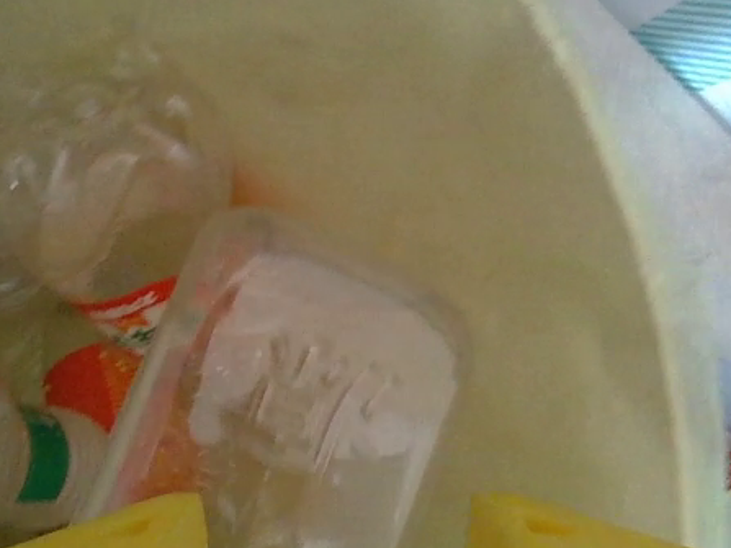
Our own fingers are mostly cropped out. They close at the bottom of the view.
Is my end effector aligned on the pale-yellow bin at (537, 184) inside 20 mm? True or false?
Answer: false
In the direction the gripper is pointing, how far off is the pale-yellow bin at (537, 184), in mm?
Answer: 42 mm forward.
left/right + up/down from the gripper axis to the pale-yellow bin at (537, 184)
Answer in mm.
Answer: 36 mm right, 38 mm up.
